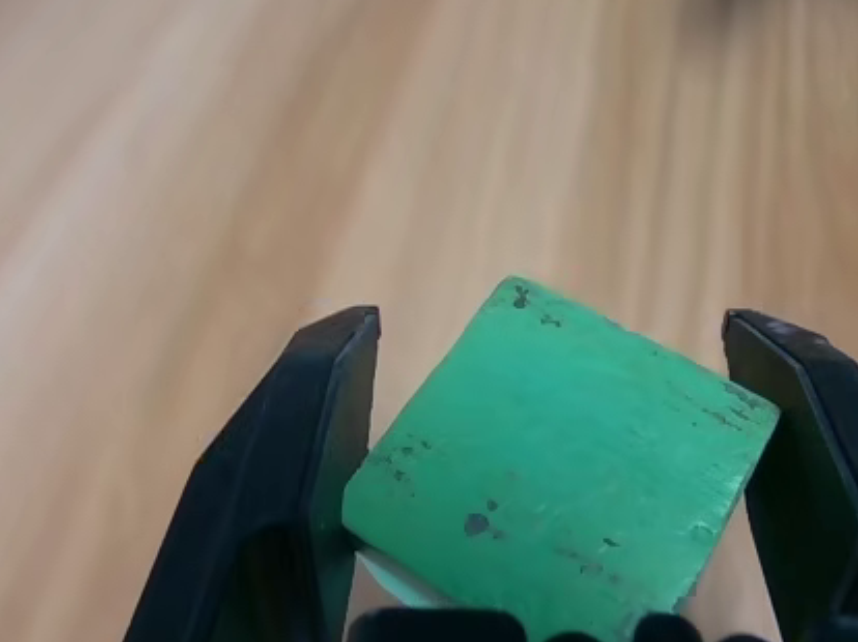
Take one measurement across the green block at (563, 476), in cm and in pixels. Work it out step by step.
Actual size ≈ 3.7 cm
Edges: (415, 394), (707, 556)
Apparent size = sqrt((707 - 415)^2 + (556 - 394)^2) = 334 px
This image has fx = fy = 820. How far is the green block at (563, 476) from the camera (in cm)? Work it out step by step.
Depth = focal length * actual size / apparent size = 820 * 3.7 / 334 = 9.1 cm
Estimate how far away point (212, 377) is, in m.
0.192
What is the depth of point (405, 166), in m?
0.228
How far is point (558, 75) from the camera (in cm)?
24.4
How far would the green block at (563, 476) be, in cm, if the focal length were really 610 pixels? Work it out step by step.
Depth = focal length * actual size / apparent size = 610 * 3.7 / 334 = 6.8 cm
